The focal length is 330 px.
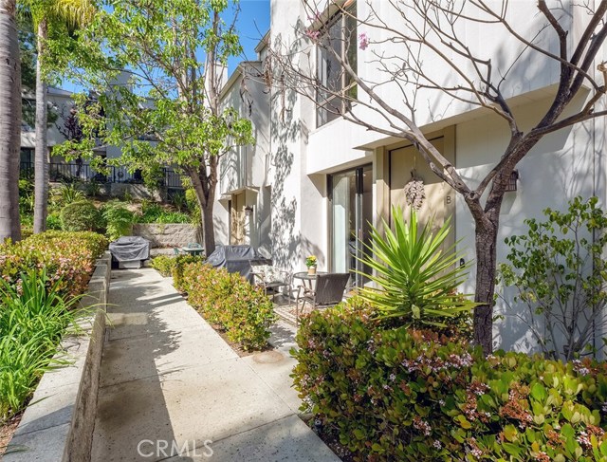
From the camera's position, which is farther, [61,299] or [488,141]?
[488,141]

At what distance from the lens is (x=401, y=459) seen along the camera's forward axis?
2.29 metres

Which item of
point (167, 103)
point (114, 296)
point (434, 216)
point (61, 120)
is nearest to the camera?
point (434, 216)

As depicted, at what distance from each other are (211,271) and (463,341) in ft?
16.2

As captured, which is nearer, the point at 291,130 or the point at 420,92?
the point at 420,92

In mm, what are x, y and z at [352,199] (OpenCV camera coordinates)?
(1168, -749, 7848)

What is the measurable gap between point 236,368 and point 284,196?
19.1 feet

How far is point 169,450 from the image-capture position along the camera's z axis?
9.38 ft

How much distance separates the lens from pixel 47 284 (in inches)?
156

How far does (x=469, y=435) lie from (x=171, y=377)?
3.57 meters

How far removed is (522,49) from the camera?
151 inches

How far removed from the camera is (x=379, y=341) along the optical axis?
2578mm

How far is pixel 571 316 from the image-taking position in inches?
145

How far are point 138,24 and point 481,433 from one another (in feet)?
26.5

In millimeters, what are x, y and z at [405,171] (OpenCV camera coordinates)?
(1904, -1116, 6125)

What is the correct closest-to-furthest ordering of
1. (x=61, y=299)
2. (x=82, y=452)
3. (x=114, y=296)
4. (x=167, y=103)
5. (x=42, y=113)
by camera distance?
(x=82, y=452)
(x=61, y=299)
(x=167, y=103)
(x=114, y=296)
(x=42, y=113)

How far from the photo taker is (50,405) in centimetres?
226

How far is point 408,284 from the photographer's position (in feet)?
10.6

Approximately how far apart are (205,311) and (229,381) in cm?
259

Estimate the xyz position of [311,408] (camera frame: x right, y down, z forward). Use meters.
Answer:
(0.08, 1.77, 3.28)

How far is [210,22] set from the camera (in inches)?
299

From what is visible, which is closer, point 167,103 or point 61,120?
point 167,103

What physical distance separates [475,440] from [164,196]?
72.9ft
